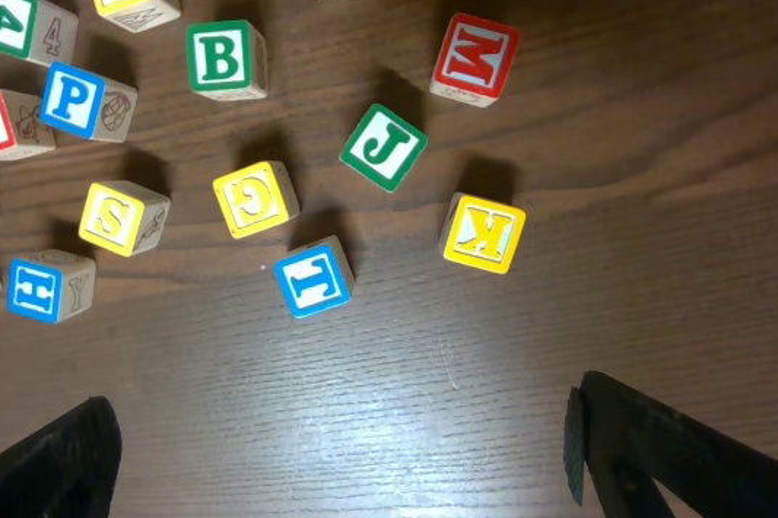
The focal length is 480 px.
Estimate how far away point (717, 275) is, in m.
0.232
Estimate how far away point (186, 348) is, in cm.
27.7
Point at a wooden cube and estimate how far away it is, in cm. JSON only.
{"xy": [228, 75], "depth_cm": 21.7}
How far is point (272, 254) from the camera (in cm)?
26.0
